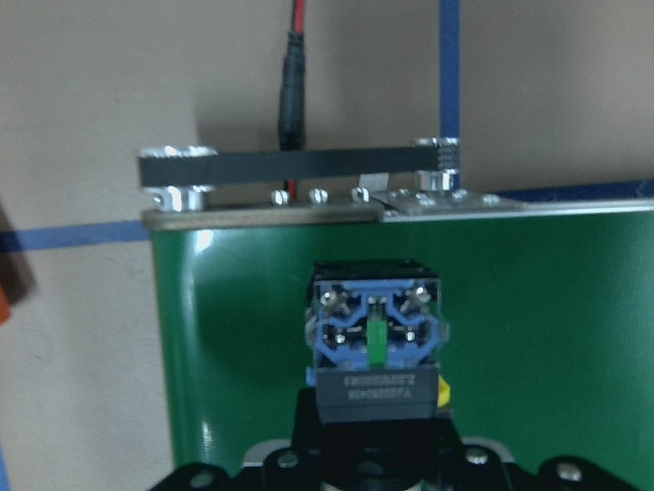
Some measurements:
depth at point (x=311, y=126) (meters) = 0.225
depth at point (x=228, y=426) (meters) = 0.171
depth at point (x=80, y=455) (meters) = 0.245
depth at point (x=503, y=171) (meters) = 0.243
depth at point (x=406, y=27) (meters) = 0.222
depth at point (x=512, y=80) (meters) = 0.234
